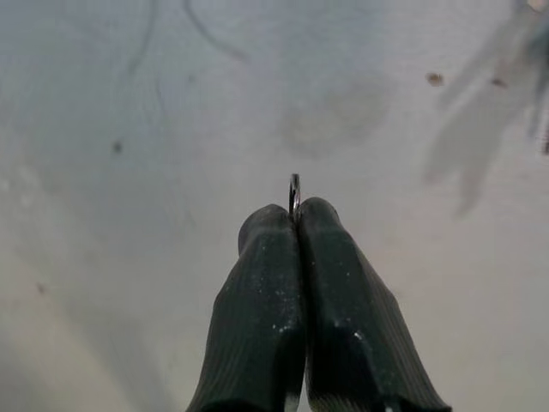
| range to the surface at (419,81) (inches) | 8.5 |
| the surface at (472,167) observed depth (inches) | 9.2 |
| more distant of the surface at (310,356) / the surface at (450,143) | surface at (450,143) |
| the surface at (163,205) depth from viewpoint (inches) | 12.3 |
